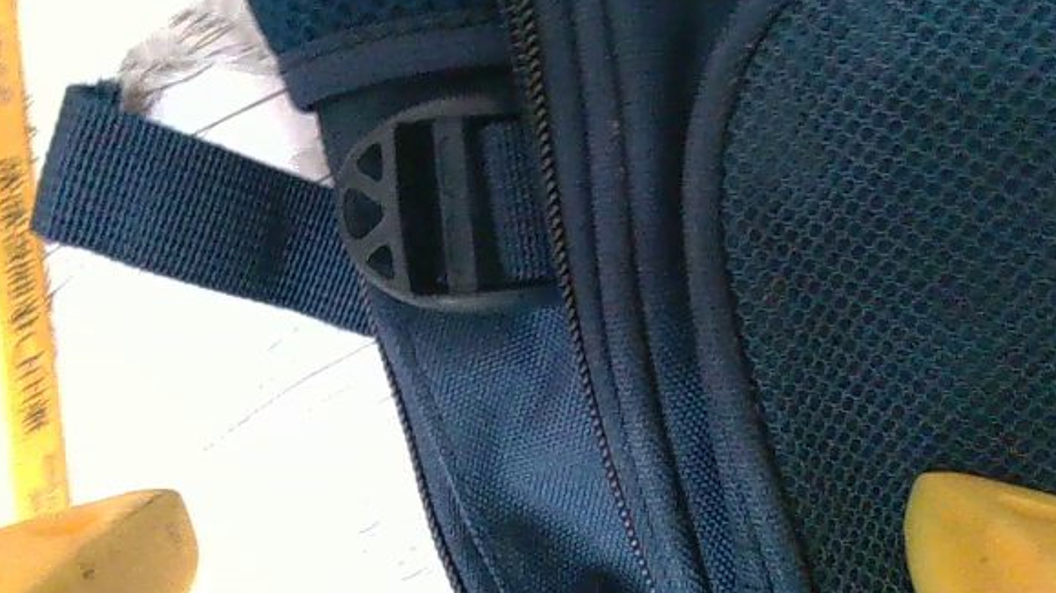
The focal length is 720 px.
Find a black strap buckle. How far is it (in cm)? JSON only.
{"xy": [416, 214], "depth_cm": 10.4}
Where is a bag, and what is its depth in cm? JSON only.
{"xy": [571, 150], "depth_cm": 9.4}
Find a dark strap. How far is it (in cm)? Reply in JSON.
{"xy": [137, 192], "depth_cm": 12.1}
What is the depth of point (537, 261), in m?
0.104
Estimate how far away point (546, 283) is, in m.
0.104
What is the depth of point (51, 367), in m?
0.157
